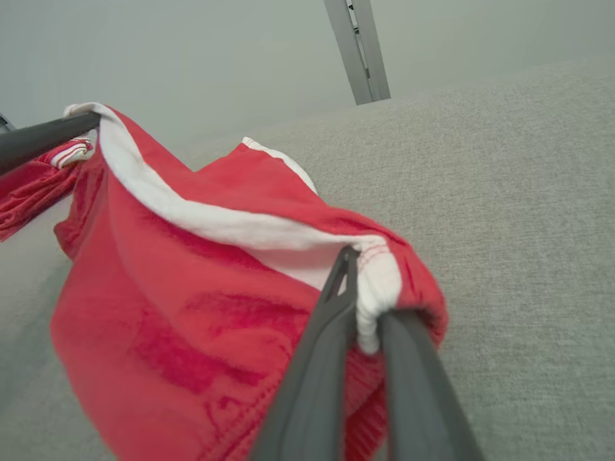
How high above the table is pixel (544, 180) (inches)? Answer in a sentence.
Its height is 0.0 in.

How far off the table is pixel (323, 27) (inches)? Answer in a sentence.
Its height is 0.6 in.

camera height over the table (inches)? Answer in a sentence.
The camera is at 5.4 in.

